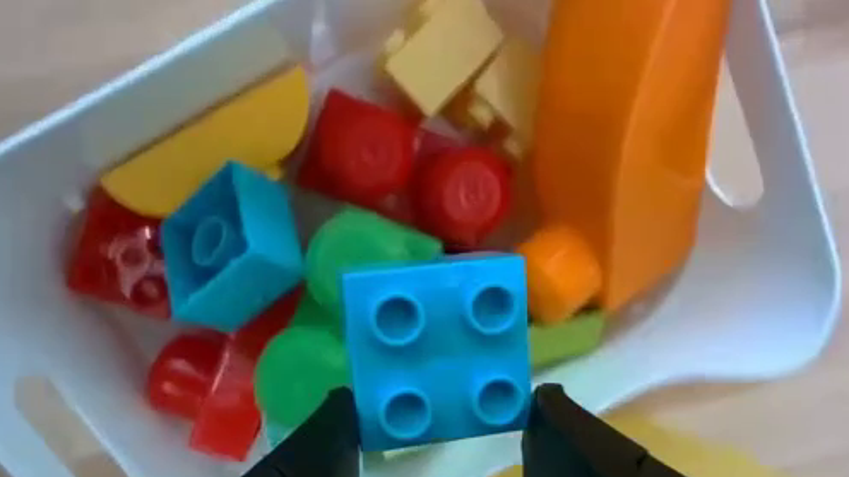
> If this photo were flipped vertically, which side of the blue block at (435, 313) would the orange block at (634, 52) appear on, right or left?
right
> If an ultrasonic sensor beside the lens pinged both, which echo would return first: the blue block at (435, 313) or the red two-stud block at (199, 387)?
the blue block
> After mirroring the image left-to-right, would the orange block at (634, 52) sit to the right or left of the blue block at (435, 313)?
left
